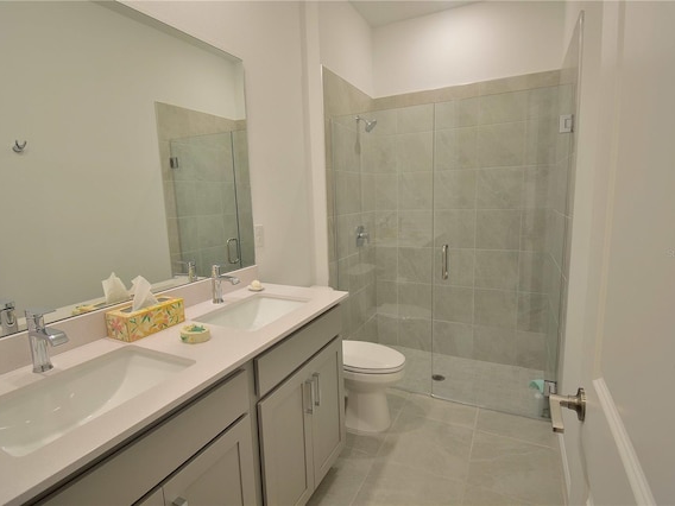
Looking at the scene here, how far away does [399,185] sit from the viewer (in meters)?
3.01

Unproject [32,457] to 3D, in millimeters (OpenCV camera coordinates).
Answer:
(-572, 385, 678)

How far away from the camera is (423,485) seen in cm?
179

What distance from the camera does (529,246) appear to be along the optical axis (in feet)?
8.95

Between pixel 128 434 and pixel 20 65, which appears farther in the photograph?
pixel 20 65

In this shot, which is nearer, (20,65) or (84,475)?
(84,475)

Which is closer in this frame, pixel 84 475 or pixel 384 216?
pixel 84 475

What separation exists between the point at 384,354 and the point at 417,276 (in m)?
0.98

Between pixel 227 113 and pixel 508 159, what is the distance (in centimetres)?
198

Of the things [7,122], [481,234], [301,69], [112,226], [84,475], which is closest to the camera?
[84,475]

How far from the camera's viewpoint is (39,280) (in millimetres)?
1145

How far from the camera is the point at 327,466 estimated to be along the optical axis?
1695 mm

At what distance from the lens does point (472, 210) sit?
9.31 feet

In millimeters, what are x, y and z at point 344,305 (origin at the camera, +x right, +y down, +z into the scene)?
(47, 392, 2730)

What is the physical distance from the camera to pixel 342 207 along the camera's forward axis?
2.73m

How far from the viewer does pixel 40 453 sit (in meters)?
0.69

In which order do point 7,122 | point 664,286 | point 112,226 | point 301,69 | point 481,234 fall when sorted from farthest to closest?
point 481,234
point 301,69
point 112,226
point 7,122
point 664,286

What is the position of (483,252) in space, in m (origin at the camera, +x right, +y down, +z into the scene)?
(1.12, 0.00, 2.87)

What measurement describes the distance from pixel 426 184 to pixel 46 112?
7.88 feet

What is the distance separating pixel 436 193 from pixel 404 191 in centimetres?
26

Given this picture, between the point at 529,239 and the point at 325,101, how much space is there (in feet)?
5.77

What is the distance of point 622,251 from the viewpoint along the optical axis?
511mm

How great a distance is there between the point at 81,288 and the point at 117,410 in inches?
24.3
